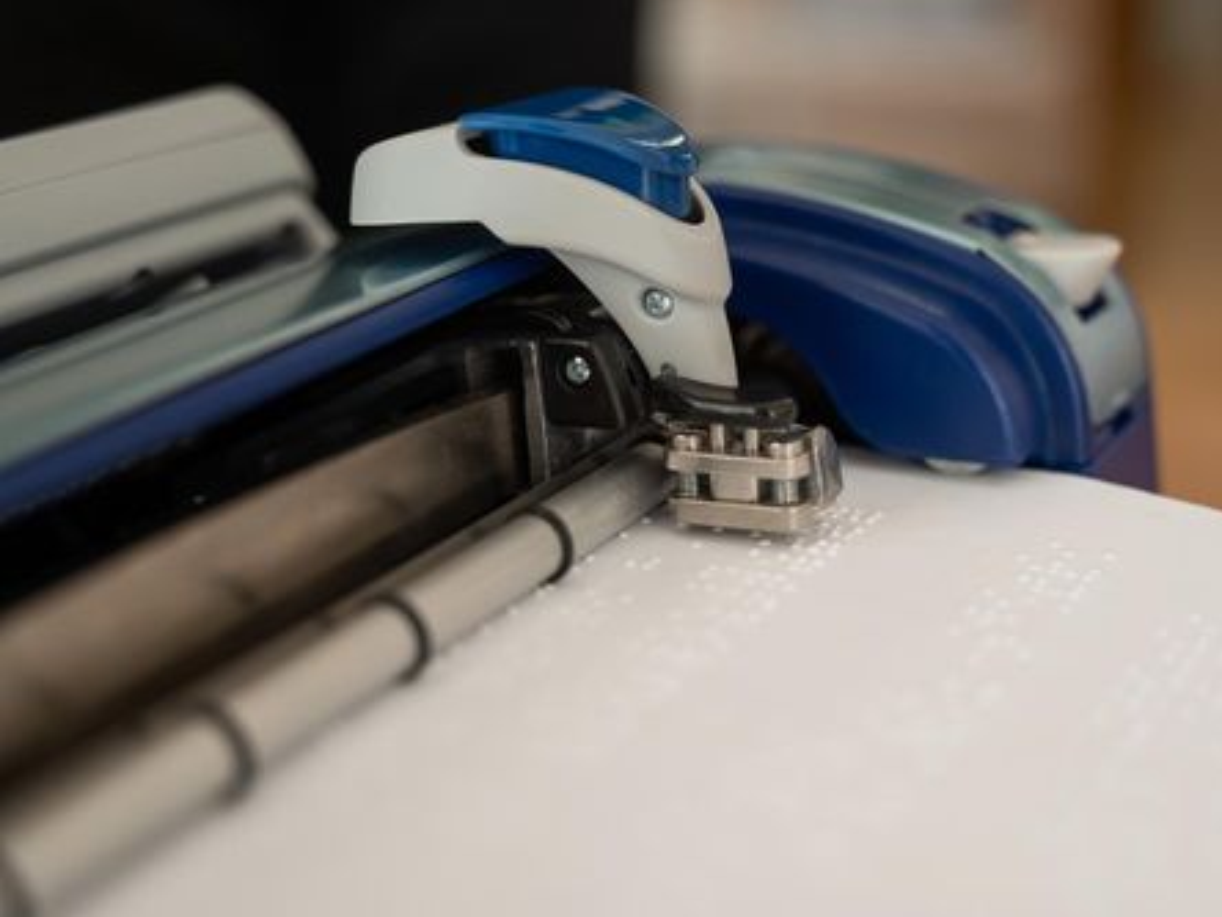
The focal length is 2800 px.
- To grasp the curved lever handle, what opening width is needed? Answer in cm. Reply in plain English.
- About 3.1 centimeters, judging by the image.
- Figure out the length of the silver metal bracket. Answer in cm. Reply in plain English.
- It's about 3.2 centimeters long.
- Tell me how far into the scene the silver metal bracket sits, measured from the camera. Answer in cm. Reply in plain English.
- 49.9 centimeters, roughly.
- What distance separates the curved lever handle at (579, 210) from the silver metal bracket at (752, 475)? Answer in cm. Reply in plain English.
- Around 5.6 centimeters.
